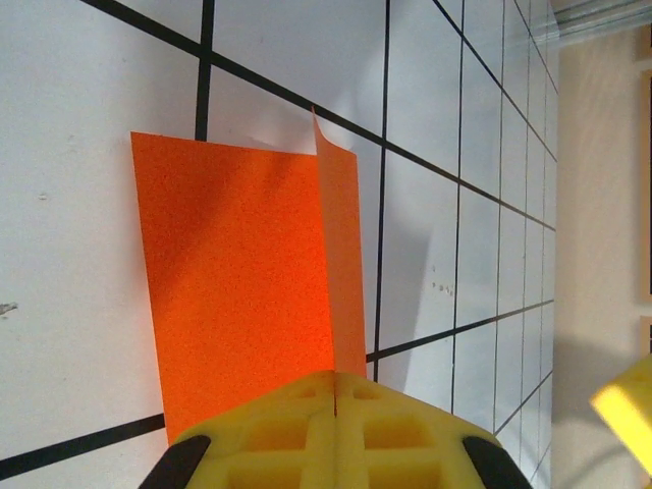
1. How much distance separates the camera from the paper at pixel [245, 264]?
About 11.9 centimetres
2. Determine the distance from the point at [434, 447] to the paper at pixel [245, 264].
About 7.5 centimetres
3. How far off is the point at [138, 247] from whoever took this picture?
About 9.8 centimetres
4. how much further back is the point at [349, 297] compared to the point at [252, 314]
About 4.4 centimetres
5. I need to know which is nearer the camera, the point at [539, 21] or the point at [299, 161].
The point at [299, 161]
